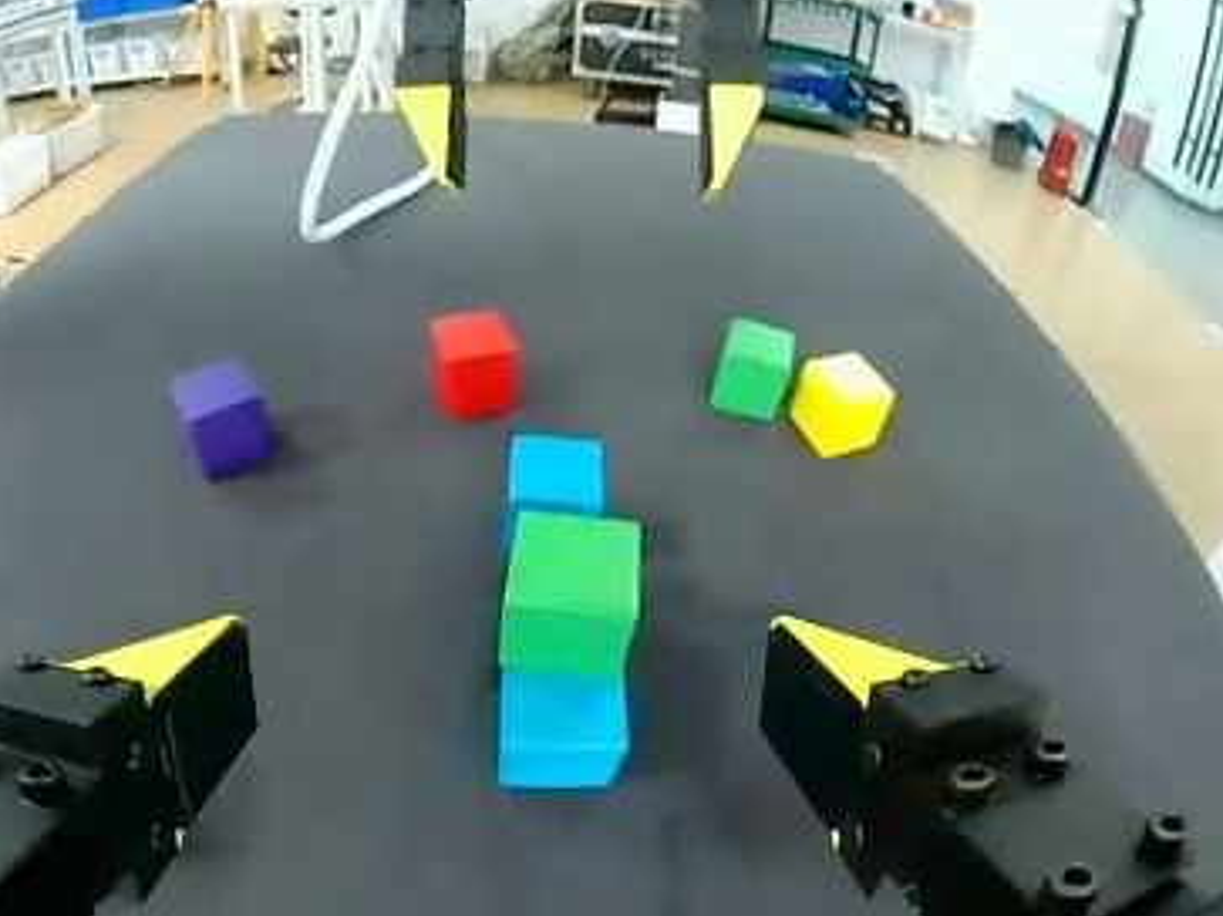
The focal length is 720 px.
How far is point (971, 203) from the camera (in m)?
2.89
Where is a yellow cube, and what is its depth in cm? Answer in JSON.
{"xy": [843, 402], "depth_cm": 27.3}
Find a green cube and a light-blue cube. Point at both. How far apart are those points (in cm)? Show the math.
Green cube: pixel (567, 621), depth ≈ 15.3 cm
Light-blue cube: pixel (554, 473), depth ≈ 22.7 cm
Gap in the image plane ≈ 2.4 cm
Depth gap = 22.7 − 15.3 = 7.4 cm
Straight-line distance = √(gap in the image plane² + depth gap²) = √(2.4² + 7.4²) = 7.8 cm
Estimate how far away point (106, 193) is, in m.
2.36
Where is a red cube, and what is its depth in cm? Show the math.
Position in the image: (469, 345)
Opposite edges: (471, 315), (479, 415)
Size in pixels = √((479 − 471)² + (415 − 315)²) = 100 px
Actual size ≈ 4.2 cm
Distance from the camera = focal length × actual size / size in pixels = 720 × 4.2 / 100 = 30.2 cm
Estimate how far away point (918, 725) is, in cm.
6.0
